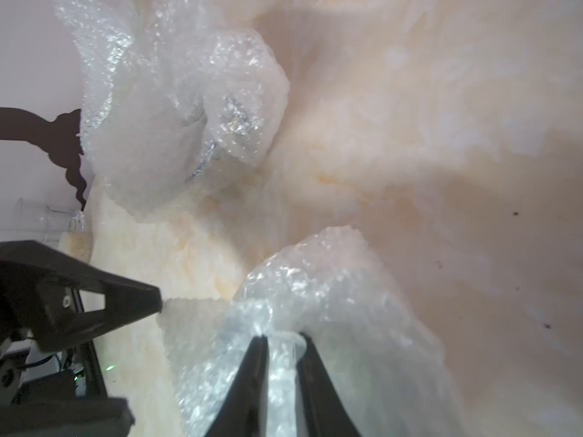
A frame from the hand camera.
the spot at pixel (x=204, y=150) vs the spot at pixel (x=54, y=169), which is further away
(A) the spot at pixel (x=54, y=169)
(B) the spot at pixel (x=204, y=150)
A
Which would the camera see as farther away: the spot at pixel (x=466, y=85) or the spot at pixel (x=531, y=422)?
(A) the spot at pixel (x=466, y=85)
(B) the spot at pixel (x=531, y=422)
A
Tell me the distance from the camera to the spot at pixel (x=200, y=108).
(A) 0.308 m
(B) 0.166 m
B
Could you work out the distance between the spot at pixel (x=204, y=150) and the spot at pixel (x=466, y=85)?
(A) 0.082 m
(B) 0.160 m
B
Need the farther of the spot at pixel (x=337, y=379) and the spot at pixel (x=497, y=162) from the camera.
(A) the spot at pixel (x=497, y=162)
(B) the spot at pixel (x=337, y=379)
A
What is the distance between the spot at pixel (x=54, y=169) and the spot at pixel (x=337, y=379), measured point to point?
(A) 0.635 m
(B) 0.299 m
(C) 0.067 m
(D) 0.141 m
A
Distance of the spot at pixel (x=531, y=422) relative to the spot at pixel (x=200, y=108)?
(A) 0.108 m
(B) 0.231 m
B
